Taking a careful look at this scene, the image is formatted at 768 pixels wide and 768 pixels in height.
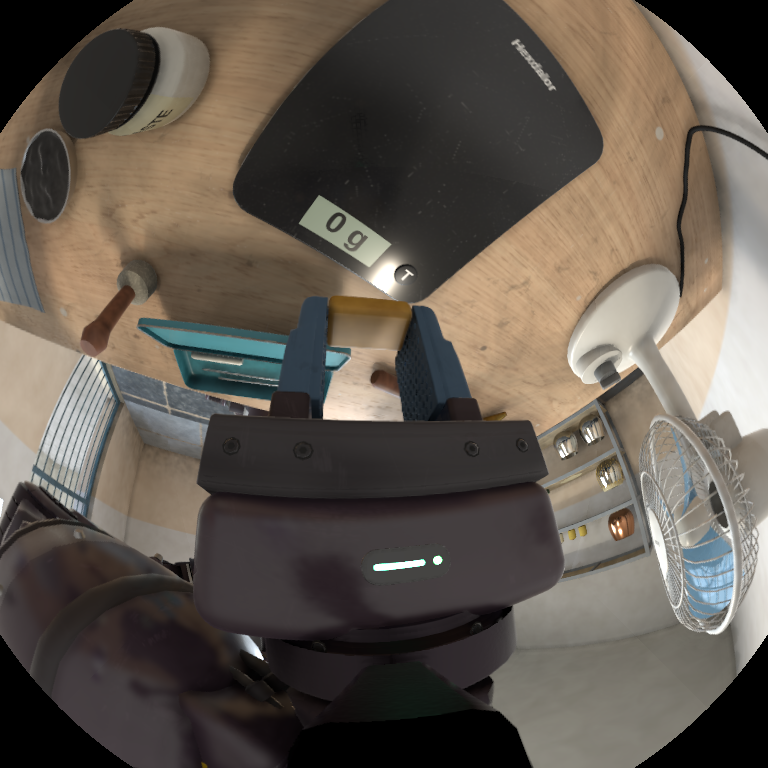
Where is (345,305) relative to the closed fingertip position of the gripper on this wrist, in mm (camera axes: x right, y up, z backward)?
(-7, 7, 20)

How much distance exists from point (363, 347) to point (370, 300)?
0.074ft

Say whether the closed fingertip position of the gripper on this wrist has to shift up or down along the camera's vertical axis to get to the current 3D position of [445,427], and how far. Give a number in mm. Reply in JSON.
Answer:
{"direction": "down", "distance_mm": 36}

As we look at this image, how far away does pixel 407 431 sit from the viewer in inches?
2.75

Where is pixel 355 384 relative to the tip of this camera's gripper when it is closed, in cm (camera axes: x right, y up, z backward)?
(-2.5, -2.5, -19.9)

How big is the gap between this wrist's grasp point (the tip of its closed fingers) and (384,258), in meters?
0.085

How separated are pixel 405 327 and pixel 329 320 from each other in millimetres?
33

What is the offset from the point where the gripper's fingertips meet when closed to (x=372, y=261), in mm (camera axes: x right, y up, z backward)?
(1, 63, -55)

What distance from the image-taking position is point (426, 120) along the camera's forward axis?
10.5 cm

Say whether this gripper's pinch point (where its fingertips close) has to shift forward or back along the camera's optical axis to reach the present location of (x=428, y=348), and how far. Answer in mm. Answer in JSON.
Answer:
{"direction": "back", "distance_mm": 27}

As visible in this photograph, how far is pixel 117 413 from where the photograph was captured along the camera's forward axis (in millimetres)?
1602

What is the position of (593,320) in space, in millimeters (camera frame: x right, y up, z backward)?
(236, 71, -243)

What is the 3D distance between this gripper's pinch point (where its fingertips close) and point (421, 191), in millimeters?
103

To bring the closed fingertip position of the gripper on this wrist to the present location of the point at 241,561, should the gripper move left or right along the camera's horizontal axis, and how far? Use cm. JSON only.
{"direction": "left", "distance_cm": 2.0}

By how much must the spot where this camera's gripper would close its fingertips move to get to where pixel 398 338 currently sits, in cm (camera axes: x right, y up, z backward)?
(1.5, -0.4, 0.6)

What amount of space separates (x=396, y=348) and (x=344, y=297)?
1.34 inches

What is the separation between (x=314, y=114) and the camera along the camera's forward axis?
0.097m

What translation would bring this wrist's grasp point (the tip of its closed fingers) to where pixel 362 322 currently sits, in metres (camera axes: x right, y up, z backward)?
(0.000, 0.001, 0.015)

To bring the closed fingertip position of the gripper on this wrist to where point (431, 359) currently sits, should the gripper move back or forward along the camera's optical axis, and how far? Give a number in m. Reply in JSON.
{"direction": "back", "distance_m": 0.031}

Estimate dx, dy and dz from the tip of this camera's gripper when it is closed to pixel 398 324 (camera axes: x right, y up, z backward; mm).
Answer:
(15, 1, 13)
